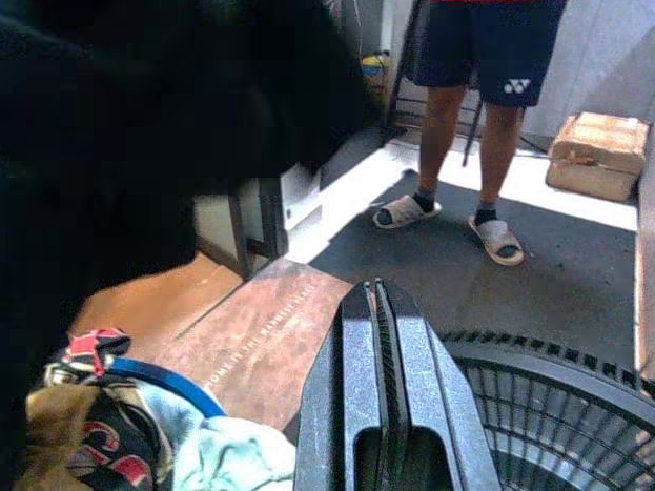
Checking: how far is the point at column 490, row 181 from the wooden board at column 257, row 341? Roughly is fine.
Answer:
80 cm
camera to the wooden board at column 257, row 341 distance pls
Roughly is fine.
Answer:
99 cm
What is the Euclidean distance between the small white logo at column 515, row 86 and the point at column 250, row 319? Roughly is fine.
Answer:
87 cm
